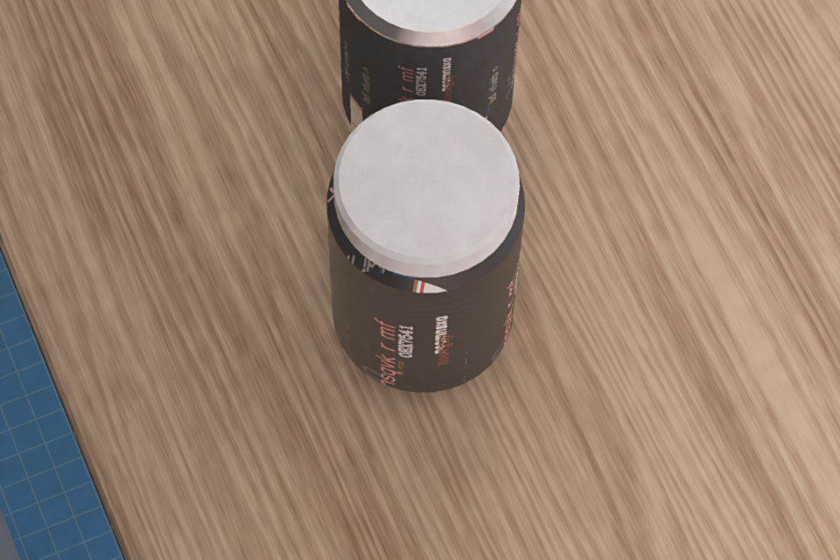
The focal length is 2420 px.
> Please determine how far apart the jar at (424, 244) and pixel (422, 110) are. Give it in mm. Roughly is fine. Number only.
56
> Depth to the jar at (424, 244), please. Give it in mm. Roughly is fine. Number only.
884
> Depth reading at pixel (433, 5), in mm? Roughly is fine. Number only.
943
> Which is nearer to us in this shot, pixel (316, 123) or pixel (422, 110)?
pixel (422, 110)
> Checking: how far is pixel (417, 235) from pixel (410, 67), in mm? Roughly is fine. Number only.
98
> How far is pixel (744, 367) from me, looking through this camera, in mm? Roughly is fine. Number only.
999
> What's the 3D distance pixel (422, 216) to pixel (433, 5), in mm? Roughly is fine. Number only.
100
